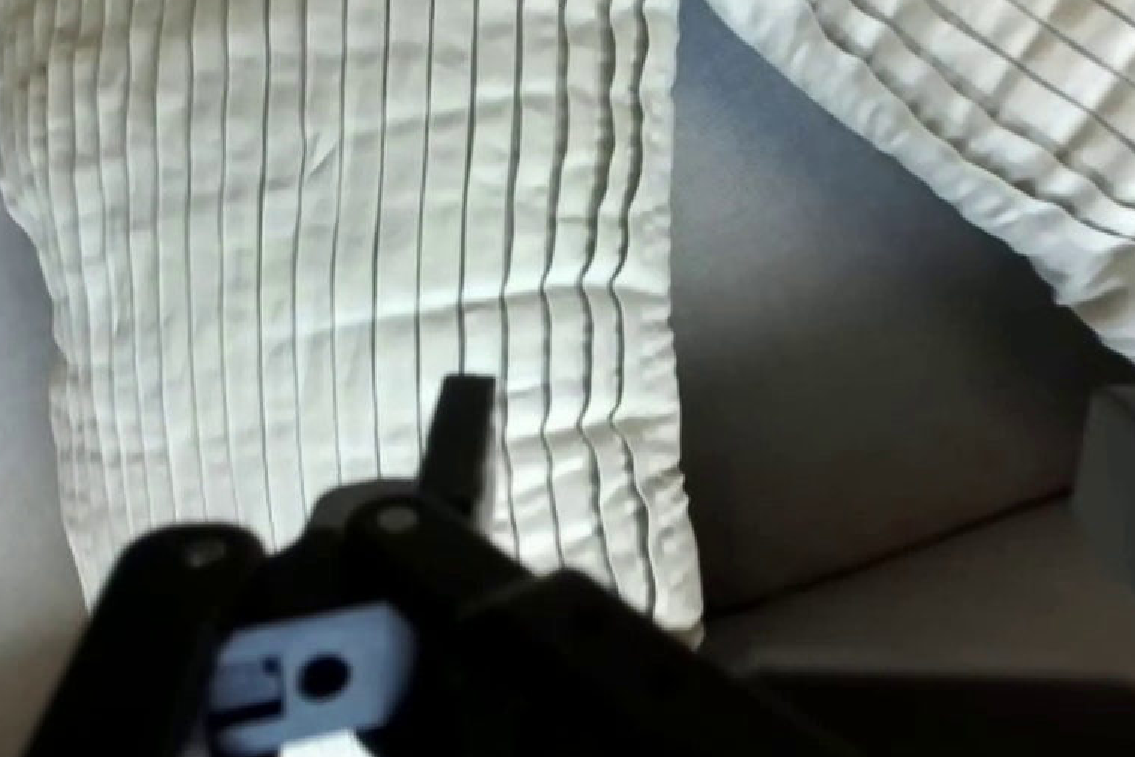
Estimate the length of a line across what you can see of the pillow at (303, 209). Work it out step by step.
True size ≈ 23.8 cm
Edge pixels: (14, 216), (668, 202)
Size in the image = √((668 − 14)² + (216 − 202)²) = 654 px
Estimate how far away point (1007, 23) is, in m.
0.336
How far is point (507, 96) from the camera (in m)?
0.352
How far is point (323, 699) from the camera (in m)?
0.115
